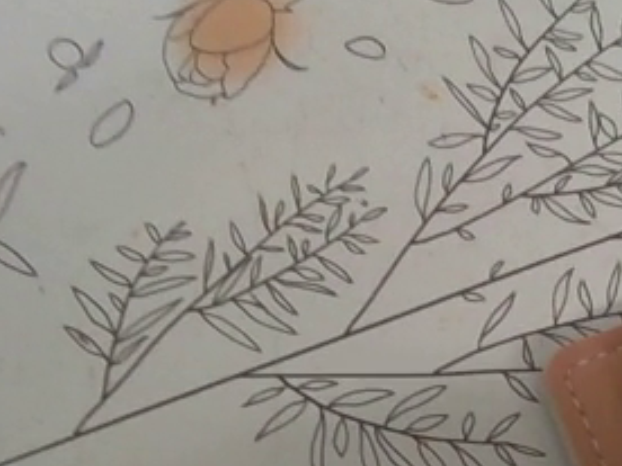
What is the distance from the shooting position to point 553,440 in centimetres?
11.9

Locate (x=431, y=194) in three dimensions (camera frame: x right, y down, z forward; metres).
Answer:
(0.018, -0.006, 0.132)

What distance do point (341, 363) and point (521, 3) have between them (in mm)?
63

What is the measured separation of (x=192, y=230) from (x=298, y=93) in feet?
0.086

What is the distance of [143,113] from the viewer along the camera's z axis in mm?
142

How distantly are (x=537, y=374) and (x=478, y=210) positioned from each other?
2.6 centimetres

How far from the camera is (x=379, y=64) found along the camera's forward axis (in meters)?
0.140

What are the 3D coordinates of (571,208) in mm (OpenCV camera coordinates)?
(38, -4, 129)

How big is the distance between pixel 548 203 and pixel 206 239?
2.00 inches

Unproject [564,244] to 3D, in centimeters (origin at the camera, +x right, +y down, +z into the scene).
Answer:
(3.7, 0.1, 12.7)

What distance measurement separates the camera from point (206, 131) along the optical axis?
0.460ft

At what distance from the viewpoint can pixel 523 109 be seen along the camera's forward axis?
134mm

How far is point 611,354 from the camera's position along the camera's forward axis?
12.0cm

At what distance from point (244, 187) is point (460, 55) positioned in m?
0.039

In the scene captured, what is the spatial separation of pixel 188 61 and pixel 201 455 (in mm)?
60

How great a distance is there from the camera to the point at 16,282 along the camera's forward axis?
0.137 m

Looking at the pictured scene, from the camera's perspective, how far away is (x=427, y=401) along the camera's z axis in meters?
0.123

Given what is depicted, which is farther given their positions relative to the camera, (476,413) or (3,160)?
(3,160)

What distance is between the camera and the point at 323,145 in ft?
0.449
